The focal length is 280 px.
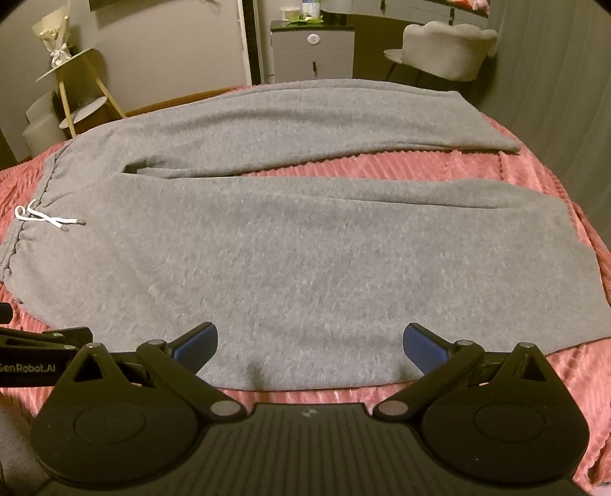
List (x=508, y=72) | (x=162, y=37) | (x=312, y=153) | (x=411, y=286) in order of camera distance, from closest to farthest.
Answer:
(x=411, y=286)
(x=312, y=153)
(x=508, y=72)
(x=162, y=37)

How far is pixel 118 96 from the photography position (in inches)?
54.93

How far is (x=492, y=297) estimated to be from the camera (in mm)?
239

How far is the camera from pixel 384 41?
1.053 meters

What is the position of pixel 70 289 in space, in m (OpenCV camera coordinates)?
(-0.288, 0.036, 0.249)

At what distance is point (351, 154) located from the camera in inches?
14.78

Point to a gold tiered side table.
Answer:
[84, 113]

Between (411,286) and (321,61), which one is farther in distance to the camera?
(321,61)

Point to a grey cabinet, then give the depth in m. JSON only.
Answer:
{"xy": [311, 53], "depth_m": 1.077}

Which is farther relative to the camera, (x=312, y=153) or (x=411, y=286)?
(x=312, y=153)

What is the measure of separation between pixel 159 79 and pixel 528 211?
80.11 inches

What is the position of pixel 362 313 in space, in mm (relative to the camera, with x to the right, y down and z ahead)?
(44, 46, 237)

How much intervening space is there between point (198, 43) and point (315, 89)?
4.834 ft

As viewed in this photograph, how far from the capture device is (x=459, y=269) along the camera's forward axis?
0.260m

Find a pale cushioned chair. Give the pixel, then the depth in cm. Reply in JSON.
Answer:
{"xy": [447, 50], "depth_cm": 85.5}

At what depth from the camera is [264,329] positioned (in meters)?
0.232

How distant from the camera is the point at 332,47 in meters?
1.056

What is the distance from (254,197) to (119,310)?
189mm

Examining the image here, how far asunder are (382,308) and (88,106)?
2.131 m

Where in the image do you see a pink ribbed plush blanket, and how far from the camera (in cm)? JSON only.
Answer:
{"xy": [535, 164], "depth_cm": 38.4}

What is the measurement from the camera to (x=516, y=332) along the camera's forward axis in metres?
0.216
